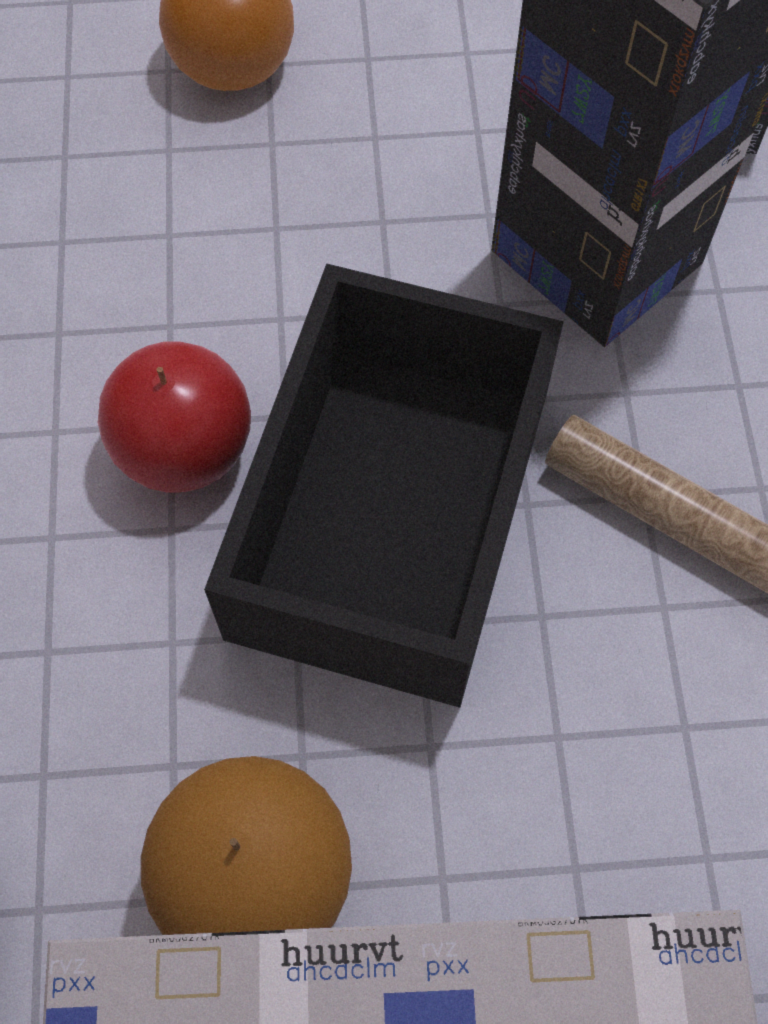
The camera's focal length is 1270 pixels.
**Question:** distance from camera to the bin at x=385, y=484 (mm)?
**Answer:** 558

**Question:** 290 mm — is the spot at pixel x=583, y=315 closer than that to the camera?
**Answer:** no

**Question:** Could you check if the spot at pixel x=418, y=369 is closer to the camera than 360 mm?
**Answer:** no

